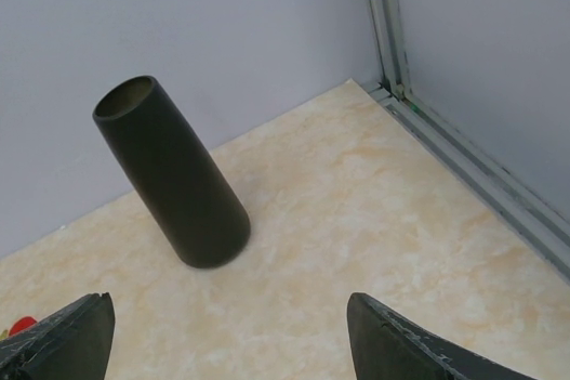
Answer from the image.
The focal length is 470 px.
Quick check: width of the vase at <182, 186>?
Approx. 8.3 cm

